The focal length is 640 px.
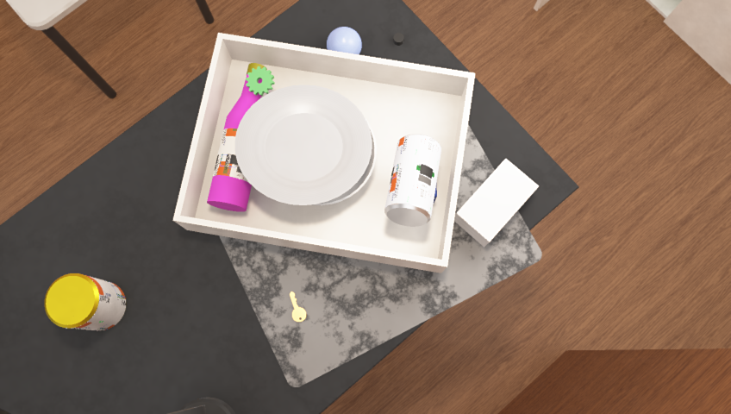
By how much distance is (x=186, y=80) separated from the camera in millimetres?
1985

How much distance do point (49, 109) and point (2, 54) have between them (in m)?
0.245

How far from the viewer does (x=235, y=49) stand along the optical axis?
1023 mm

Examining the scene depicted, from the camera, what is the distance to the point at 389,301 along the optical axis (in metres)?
0.979

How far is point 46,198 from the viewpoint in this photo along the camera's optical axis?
1.015 m

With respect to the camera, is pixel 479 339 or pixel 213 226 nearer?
pixel 213 226

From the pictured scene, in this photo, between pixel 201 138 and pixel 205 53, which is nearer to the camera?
pixel 201 138

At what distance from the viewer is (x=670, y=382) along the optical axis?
3.469 feet

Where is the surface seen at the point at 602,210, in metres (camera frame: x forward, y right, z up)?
(1.896, 0.699, -0.011)

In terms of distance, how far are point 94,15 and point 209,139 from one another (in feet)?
4.241

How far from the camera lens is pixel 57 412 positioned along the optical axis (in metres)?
0.944

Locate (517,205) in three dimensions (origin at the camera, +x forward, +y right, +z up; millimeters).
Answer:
(964, 228, 2)

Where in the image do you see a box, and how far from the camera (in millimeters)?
(495,203), 965 millimeters

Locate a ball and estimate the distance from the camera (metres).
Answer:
[344,40], 1.014 metres

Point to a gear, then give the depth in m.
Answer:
(255, 78), 0.994 m

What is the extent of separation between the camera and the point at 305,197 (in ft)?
3.041

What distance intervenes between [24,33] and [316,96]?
1.475 metres

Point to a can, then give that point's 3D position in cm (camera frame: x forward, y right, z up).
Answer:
(413, 180), at (89.4, 6.6, 3.6)

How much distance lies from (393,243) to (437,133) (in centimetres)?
19.4

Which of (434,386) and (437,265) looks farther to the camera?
(434,386)

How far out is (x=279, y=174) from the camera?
0.948 metres
